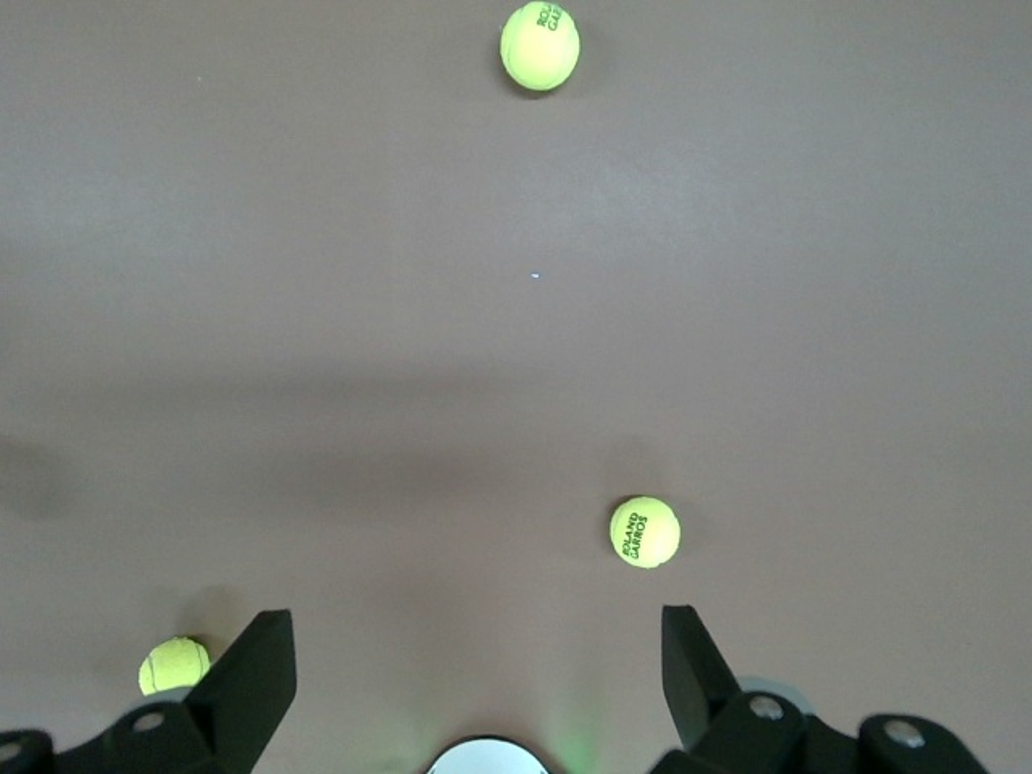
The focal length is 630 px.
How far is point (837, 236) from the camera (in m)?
0.60
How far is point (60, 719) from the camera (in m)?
0.72
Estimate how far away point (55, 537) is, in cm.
67.4
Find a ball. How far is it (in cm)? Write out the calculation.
Location: (539, 33)
Endpoints: (500, 46), (579, 46)
Size in the image = 579 - 500 = 79 px
Real size ≈ 6.7 cm
Distance from the camera = focal length × real size / size in the image = 630 × 6.7 / 79 = 53.4 cm
